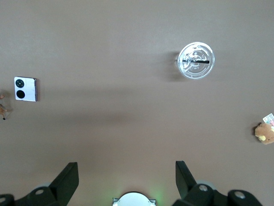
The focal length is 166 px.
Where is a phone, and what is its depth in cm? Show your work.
Position in the image: (26, 89)
Edge pixels: (25, 77), (25, 101)
Size in the image = 101 − 77 = 24 px
Physical size ≈ 8.6 cm
Depth = focal length × physical size ÷ size in the image = 166 × 8.6 ÷ 24 = 59.5 cm
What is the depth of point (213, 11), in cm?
53.2
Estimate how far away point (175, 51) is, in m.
0.566
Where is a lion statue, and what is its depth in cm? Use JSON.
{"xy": [2, 109], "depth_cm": 61.8}
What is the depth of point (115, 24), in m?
0.550
